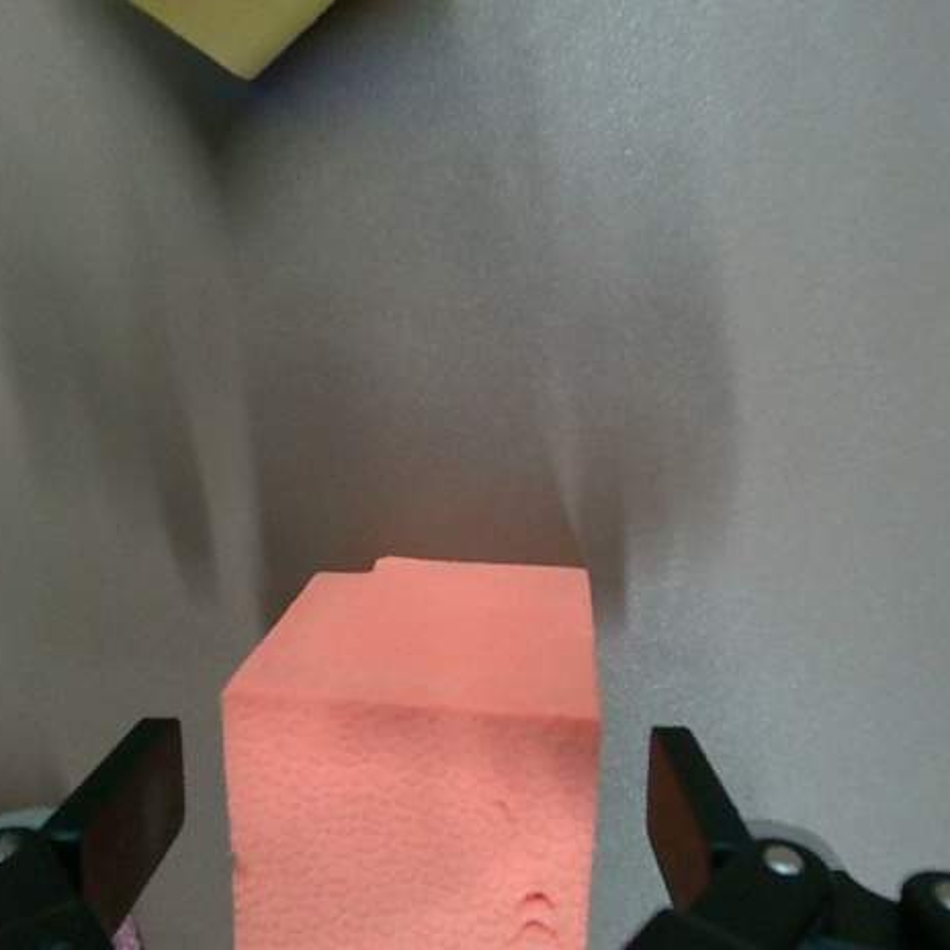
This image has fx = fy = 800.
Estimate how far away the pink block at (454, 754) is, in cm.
12.8
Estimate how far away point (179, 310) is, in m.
0.173
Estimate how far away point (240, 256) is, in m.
0.169
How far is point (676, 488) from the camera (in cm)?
17.2
